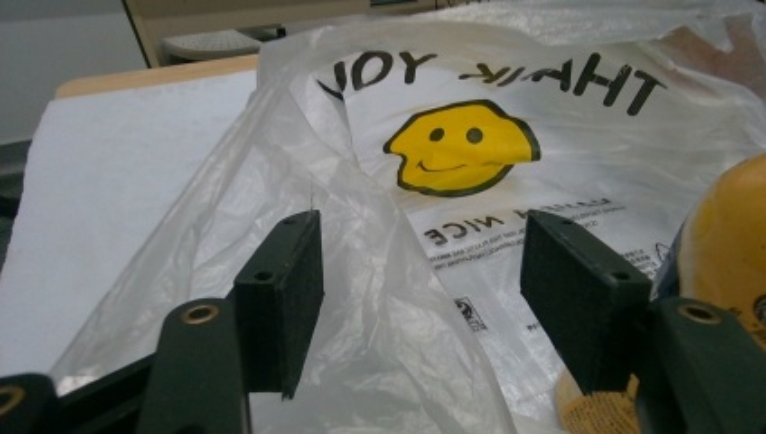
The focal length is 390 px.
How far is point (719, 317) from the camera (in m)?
0.06
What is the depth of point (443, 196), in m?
0.28
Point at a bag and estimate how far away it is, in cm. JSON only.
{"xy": [398, 299], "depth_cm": 20.3}
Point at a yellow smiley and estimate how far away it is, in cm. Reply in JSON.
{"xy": [457, 150], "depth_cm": 27.5}
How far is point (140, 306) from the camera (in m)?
0.20
